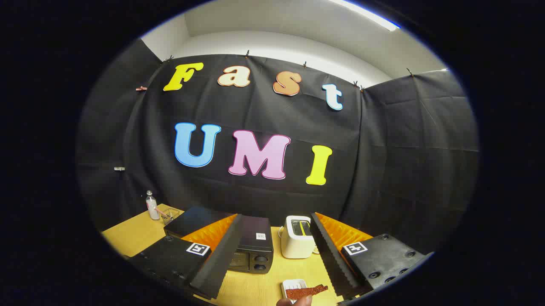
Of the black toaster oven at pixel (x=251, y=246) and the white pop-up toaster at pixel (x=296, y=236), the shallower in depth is the black toaster oven.
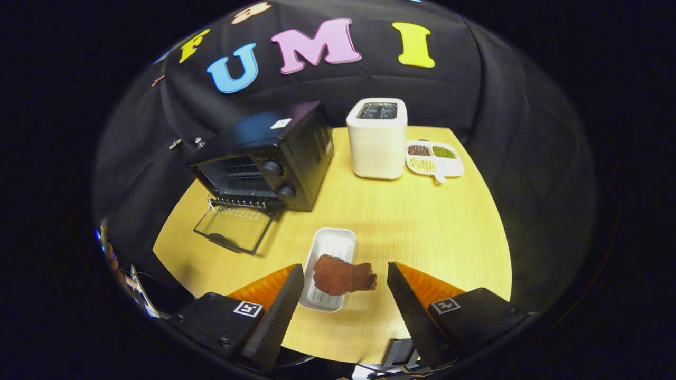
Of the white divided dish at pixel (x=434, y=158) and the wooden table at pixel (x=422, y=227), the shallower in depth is the wooden table.
